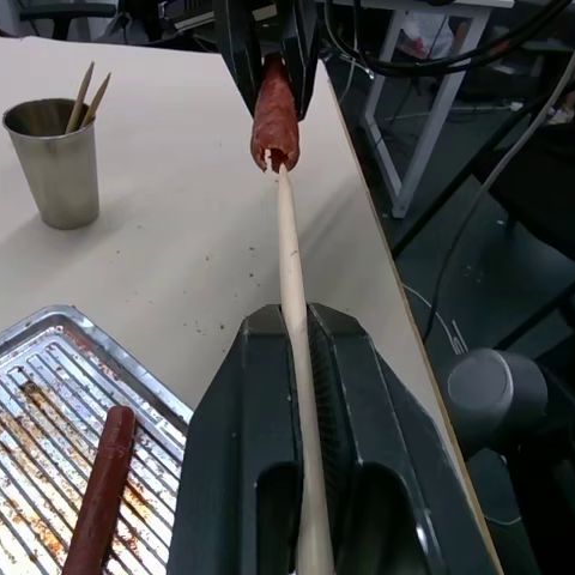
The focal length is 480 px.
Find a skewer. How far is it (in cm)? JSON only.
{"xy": [289, 240], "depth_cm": 11.4}
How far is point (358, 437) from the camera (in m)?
0.061
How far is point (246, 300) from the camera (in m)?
0.339
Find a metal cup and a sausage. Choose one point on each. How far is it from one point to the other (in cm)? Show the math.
Metal cup: at (54, 162), depth ≈ 33.8 cm
Sausage: at (274, 110), depth ≈ 16.6 cm
Gap in the image plane ≈ 15.4 cm
Depth gap = 33.8 − 16.6 = 17.2 cm
Distance = √(gap in the image plane² + depth gap²) = √(15.4² + 17.2²) = 23.1 cm
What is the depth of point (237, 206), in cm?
42.1
